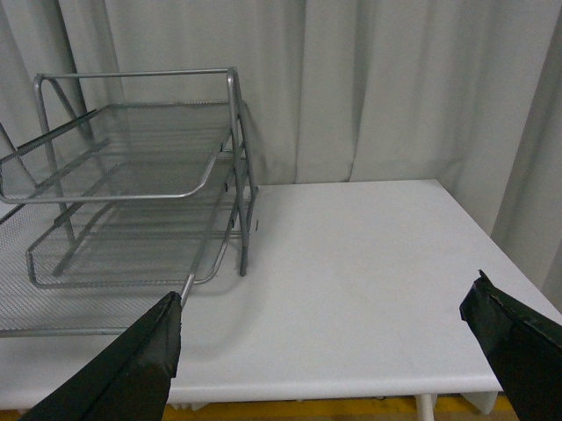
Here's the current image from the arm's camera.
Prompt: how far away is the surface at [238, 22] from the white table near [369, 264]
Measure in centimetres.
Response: 45.2 cm

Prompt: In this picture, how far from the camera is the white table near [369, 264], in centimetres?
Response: 52.7 cm

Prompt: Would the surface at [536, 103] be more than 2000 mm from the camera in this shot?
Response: no

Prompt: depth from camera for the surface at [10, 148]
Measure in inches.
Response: 26.1 in

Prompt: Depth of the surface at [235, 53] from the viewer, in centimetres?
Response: 61.0 cm

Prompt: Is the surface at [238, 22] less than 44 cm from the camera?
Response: no

